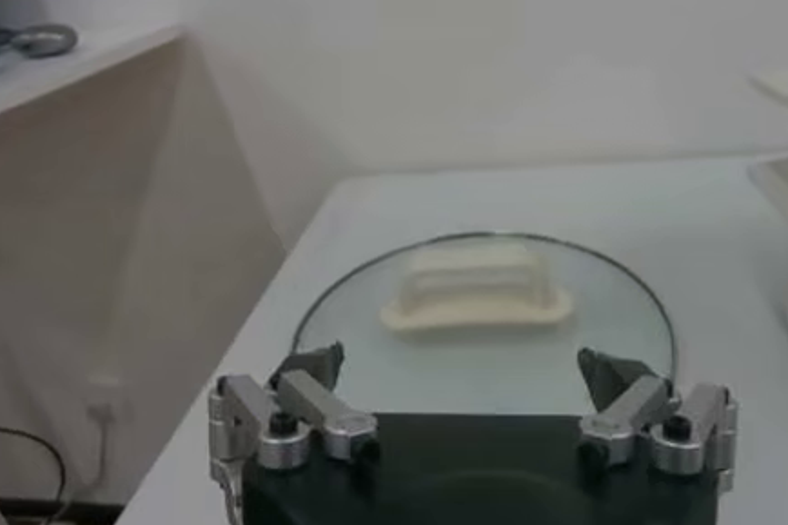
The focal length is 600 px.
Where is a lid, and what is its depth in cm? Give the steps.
Position in the image: (463, 318)
Edge pixels: (302, 324), (669, 324)
Apparent size = 669 - 302 = 367 px
Actual size ~ 27.0 cm
Distance = focal length * actual size / apparent size = 600 * 27.0 / 367 = 44.1 cm
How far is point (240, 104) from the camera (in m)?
0.714
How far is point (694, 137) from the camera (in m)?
0.657
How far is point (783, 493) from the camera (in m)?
0.294
